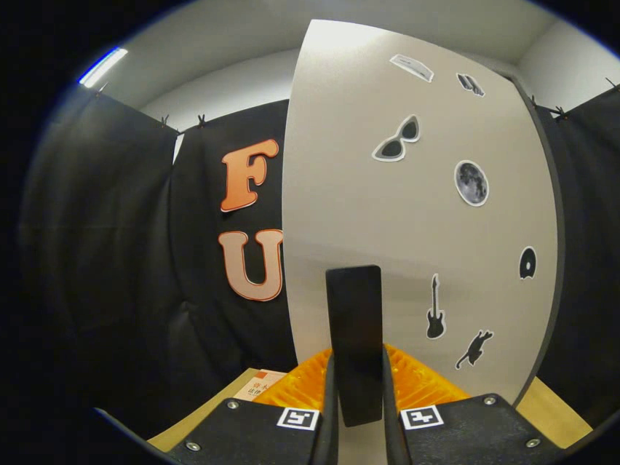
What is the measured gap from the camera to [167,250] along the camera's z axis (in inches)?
37.64

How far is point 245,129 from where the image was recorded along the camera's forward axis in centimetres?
97.8

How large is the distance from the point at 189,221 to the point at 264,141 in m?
0.51

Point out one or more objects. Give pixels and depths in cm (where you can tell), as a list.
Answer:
- black upright handle (355,318): 13.9 cm
- shoe cabinet door (415,217)
- printed card (260,385)

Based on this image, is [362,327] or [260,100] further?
[260,100]

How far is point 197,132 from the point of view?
3.529 ft

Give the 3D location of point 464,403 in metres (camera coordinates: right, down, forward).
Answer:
(0.054, 0.076, 0.053)

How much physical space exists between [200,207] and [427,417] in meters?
1.10

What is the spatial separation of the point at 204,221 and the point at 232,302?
405 mm

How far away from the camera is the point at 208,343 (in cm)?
91.1

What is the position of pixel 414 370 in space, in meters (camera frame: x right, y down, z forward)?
(0.052, 0.087, 0.100)

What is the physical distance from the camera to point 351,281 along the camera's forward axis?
0.471 ft

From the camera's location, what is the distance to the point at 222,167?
98.1 centimetres

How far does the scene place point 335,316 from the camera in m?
0.14

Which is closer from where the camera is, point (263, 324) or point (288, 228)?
point (288, 228)

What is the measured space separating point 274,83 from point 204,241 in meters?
1.00

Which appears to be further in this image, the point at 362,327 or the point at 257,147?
the point at 257,147

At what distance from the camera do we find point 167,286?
0.90 meters
